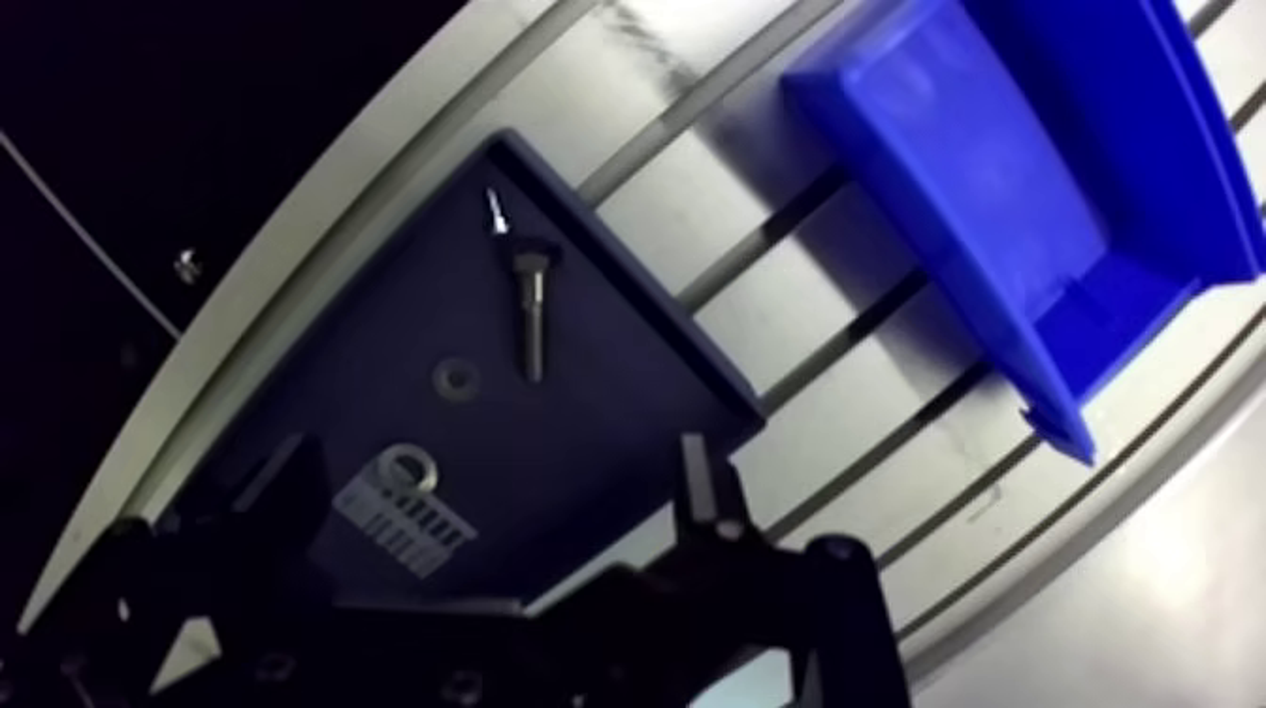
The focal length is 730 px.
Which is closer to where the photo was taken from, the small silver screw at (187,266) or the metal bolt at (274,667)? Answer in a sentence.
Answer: Between the small silver screw at (187,266) and the metal bolt at (274,667), the one closer to the camera is the metal bolt.
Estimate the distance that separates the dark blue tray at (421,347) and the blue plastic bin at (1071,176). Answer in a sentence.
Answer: The distance from the dark blue tray at (421,347) to the blue plastic bin at (1071,176) is 9.8 inches.
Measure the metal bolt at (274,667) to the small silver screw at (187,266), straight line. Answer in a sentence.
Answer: The distance from the metal bolt at (274,667) to the small silver screw at (187,266) is 53.6 inches.
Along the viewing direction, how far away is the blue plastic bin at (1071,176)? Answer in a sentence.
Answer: Measured from the camera, the blue plastic bin at (1071,176) is 9.0 inches away.
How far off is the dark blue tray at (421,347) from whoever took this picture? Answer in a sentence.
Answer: From the lens, the dark blue tray at (421,347) is about 9.5 inches away.
